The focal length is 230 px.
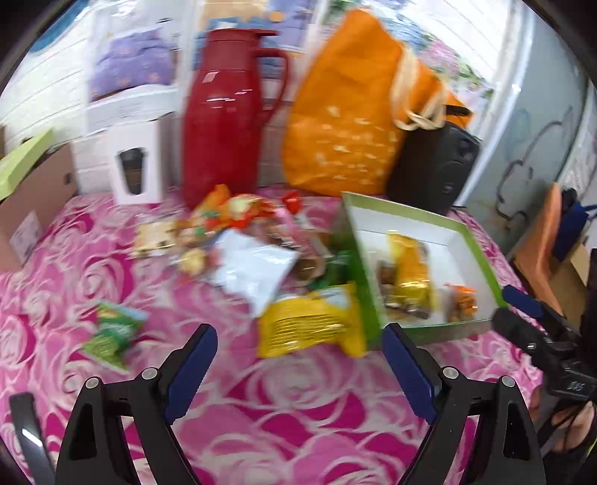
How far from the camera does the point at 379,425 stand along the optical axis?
18.1 cm

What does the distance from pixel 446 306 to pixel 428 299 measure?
0.100m

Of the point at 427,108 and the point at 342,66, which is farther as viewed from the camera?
the point at 427,108

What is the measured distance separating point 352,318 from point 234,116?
0.296 m

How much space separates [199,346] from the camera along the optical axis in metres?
0.088

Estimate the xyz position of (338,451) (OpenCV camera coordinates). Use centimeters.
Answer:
(3.6, 17.6, 15.8)

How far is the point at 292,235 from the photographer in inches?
10.48

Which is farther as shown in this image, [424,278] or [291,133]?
[291,133]

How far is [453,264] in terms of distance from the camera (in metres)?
0.387

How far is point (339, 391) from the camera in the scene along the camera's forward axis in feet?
0.664

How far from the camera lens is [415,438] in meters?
0.170

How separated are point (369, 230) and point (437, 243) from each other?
16.7 cm

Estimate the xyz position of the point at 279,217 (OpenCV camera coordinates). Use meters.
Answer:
(-0.026, -0.058, 0.293)

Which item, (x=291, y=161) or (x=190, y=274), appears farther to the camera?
(x=291, y=161)

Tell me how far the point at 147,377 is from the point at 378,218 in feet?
1.209

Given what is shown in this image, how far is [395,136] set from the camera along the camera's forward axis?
14.55 inches

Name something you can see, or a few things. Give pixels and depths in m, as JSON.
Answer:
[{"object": "rose-patterned cloth", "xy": [299, 429], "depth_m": 0.168}, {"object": "green-rimmed box", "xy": [364, 299], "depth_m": 0.232}, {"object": "green packet", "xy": [112, 336], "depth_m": 0.158}, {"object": "yellow snack packet", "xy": [310, 325], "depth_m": 0.207}]

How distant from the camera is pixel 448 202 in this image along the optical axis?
0.389m
